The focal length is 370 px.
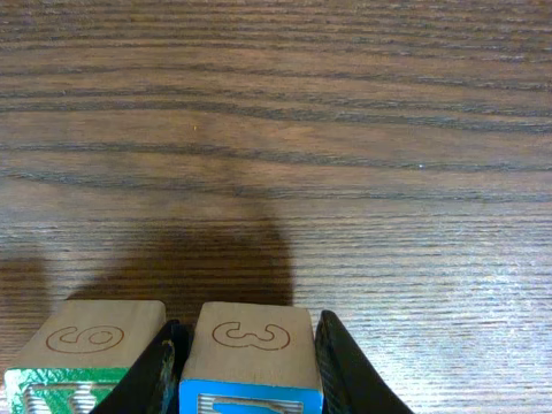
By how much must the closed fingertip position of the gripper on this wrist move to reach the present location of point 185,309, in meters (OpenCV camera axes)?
(-0.017, -0.004, 0.013)

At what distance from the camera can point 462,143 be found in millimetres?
106

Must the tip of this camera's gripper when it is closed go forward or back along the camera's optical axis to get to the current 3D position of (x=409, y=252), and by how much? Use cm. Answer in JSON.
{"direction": "forward", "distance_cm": 1.7}

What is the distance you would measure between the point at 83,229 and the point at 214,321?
4.4 cm

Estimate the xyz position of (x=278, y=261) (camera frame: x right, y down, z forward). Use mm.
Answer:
(1, 16, 108)

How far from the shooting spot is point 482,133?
106 mm

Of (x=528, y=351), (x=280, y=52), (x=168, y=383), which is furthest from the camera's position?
(x=528, y=351)

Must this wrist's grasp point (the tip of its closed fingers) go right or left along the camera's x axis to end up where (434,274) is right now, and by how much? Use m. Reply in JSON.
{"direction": "right", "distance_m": 0.056}

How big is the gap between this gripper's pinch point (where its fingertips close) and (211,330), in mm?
9

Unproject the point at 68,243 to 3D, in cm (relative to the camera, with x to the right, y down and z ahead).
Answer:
(-5.8, 1.0, 9.9)

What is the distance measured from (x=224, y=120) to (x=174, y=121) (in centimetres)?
1.3

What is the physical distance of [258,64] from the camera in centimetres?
9.4

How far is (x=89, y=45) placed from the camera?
3.48 inches

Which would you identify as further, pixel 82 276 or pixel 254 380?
pixel 82 276

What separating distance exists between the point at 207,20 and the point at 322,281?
3.03 inches

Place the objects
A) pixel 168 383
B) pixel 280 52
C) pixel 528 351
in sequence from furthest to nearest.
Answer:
1. pixel 528 351
2. pixel 280 52
3. pixel 168 383

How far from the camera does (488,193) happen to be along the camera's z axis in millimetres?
110

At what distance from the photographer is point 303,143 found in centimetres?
10.1

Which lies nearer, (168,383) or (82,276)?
(168,383)

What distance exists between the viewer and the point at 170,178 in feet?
0.32

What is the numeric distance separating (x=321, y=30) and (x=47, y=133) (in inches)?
2.95

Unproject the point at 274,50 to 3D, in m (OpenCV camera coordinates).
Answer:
(-0.001, -0.039, 0.094)

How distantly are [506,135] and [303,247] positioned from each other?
2.48 inches

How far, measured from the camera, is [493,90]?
10.3 centimetres

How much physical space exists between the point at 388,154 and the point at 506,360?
0.08 m

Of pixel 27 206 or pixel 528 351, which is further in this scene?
pixel 528 351

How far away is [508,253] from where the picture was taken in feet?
0.38
